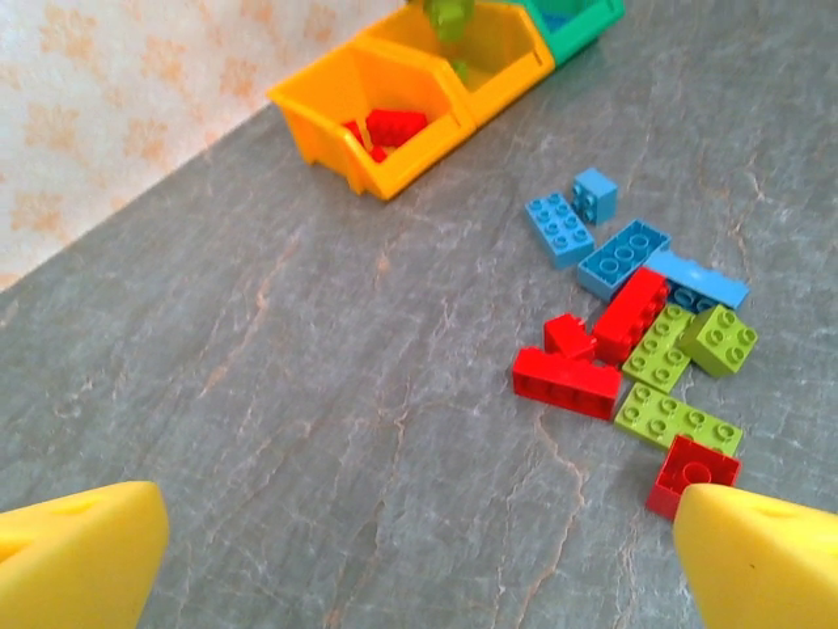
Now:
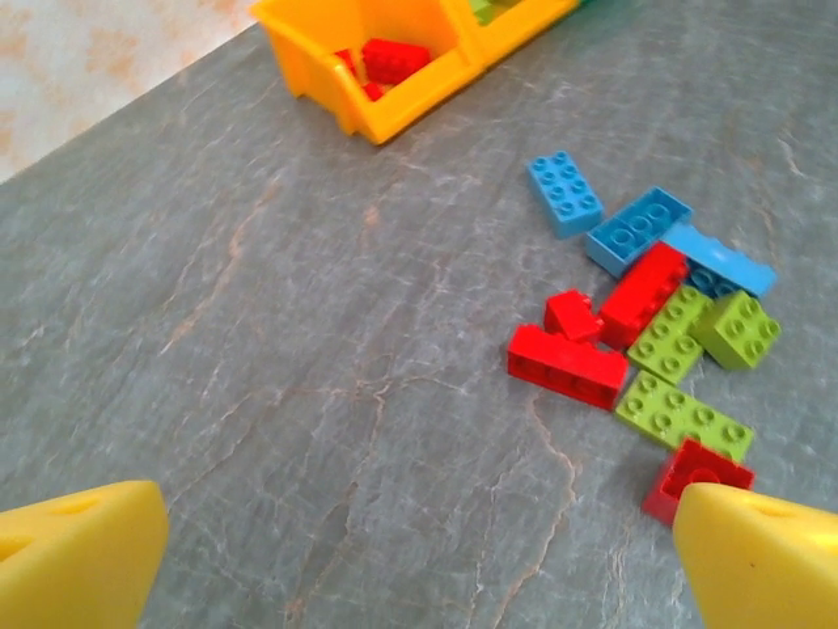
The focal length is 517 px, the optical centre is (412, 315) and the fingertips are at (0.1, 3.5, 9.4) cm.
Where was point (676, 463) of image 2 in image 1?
[669, 458]
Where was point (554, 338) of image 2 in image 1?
[553, 357]
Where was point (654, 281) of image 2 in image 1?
[639, 301]
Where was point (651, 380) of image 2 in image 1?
[645, 390]
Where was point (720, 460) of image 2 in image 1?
[711, 455]
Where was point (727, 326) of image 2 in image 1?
[708, 337]
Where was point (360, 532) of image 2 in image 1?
[389, 546]
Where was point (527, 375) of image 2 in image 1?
[531, 393]
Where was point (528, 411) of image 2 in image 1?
[536, 426]
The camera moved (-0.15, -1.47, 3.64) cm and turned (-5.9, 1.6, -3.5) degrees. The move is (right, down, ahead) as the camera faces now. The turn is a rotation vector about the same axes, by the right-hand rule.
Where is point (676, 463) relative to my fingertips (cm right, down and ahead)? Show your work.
Match in image 1: (669, 458)
Lens distortion: small
Corrected for the turn = (669, 458) rotated by (5.9, -1.6, 3.5) degrees = (638, 415)
Parallax in y = 415 − 463 = -48 px
Pixels from centre = 415 − 315 = 100 px
Depth = (focal length × move down − pixels from centre × move ahead) / parallax = (517 × (-1.47) − 100 × 3.64) / (-48) = (-759.99 − 364) / (-48) = -1123.99 / (-48) = 23.4 cm
Right of the camera = (x − centre x) × depth / focal length = (676 − 412) × 23.4 / 517 = 11.9 cm
Down from the camera = (y − centre y) × depth / focal length = (463 − 315) × 23.4 / 517 = 6.7 cm
Offset = (right, down, depth) − fingertips = (11.9, 6.7, 23.4) − (0.1, 3.5, 9.4) = (11.8, 3.2, 14.0) cm
Between the fingers? no
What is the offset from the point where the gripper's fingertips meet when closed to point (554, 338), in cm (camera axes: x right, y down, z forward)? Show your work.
Match in image 1: (553, 357)
Lens distortion: small
Corrected for the turn = (553, 357) rotated by (5.9, -1.6, 3.5) degrees = (536, 312)
Parallax in y = 312 − 338 = -26 px
Pixels from centre = 312 − 315 = -3 px
Depth = (focal length × move down − pixels from centre × move ahead) / parallax = (517 × (-1.47) − (-3) × 3.64) / (-26) = (-759.99 − (-10.92)) / (-26) = -749.07 / (-26) = 28.8 cm
Right of the camera = (x − centre x) × depth / focal length = (554 − 412) × 28.8 / 517 = 7.9 cm
Down from the camera = (y − centre y) × depth / focal length = (338 − 315) × 28.8 / 517 = 1.3 cm
Offset = (right, down, depth) − fingertips = (7.9, 1.3, 28.8) − (0.1, 3.5, 9.4) = (7.8, -2.2, 19.4) cm
Between the fingers? no
